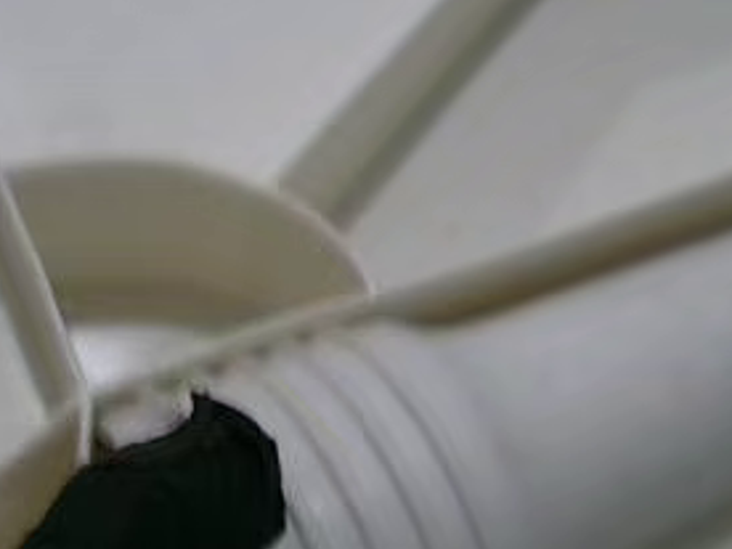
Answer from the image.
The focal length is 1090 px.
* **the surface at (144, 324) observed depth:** 6 inches
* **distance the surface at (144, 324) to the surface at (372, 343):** 2 inches
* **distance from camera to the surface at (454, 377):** 5 inches
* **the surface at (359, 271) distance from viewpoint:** 6 inches
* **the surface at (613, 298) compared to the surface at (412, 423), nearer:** The surface at (412, 423)
